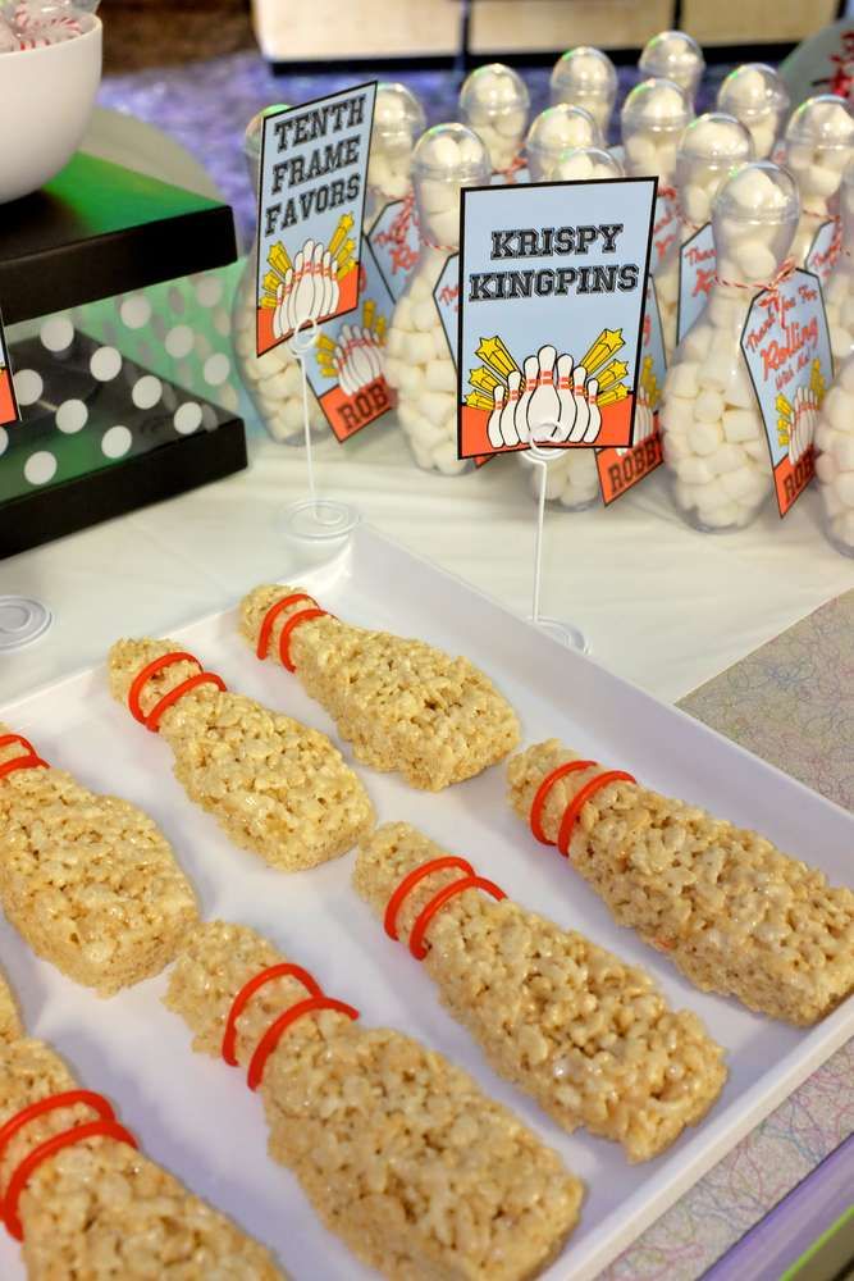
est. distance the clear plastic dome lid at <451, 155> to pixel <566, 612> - 189 mm
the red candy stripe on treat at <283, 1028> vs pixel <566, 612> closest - the red candy stripe on treat at <283, 1028>
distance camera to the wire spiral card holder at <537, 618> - 758 mm
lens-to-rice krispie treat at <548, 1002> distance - 578 mm
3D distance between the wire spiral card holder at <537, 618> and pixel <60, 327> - 225 mm
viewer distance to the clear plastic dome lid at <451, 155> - 768 mm
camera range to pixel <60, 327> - 774 mm
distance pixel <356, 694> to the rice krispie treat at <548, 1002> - 148 mm
